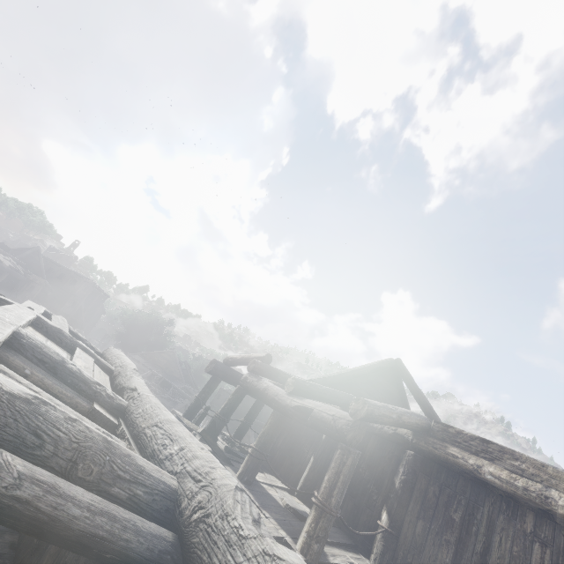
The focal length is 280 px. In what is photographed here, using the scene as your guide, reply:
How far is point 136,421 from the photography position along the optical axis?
3576 millimetres

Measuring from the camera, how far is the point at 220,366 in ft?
35.3

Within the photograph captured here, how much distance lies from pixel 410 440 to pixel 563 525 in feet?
8.34

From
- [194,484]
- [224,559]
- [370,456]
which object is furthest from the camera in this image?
[370,456]

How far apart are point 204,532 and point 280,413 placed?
535cm

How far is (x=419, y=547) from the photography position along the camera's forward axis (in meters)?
5.36

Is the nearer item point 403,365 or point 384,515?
point 384,515

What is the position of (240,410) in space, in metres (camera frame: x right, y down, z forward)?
(-6.28, 19.22, 42.28)

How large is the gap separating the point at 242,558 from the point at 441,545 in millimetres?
5676

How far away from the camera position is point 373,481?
21.7 ft

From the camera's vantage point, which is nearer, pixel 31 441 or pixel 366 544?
pixel 31 441

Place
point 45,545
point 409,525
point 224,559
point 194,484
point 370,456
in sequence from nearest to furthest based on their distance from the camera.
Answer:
point 224,559
point 194,484
point 45,545
point 409,525
point 370,456

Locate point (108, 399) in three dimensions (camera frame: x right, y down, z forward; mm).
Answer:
(-2418, 1643, 3938)

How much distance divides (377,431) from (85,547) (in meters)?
6.97

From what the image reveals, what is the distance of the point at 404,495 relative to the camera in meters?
5.98

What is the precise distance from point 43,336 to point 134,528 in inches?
181

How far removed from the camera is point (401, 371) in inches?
522

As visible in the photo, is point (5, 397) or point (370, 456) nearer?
point (5, 397)

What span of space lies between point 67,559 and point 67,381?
1908mm

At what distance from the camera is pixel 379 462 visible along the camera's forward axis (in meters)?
6.78

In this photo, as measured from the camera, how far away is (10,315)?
3.85 metres

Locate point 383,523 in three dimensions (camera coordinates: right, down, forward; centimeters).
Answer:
(213, 507, 591)

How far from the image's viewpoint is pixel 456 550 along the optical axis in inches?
199
